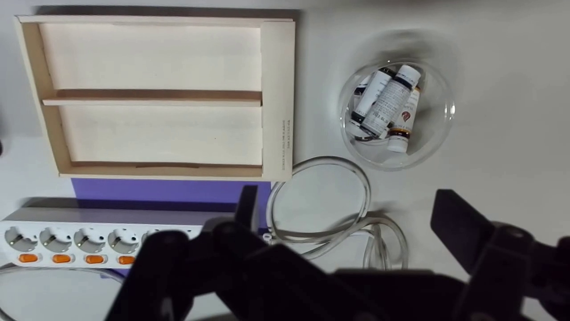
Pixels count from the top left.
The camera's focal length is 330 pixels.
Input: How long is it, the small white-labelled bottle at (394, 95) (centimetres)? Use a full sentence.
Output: The real-world length of the small white-labelled bottle at (394, 95) comes to approximately 7.9 centimetres.
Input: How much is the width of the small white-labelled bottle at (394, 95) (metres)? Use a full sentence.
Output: A gripper closing on the small white-labelled bottle at (394, 95) needs an opening of about 0.026 metres.
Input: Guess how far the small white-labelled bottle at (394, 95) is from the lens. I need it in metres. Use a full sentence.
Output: The estimated depth of the small white-labelled bottle at (394, 95) from the camera is 0.334 metres.
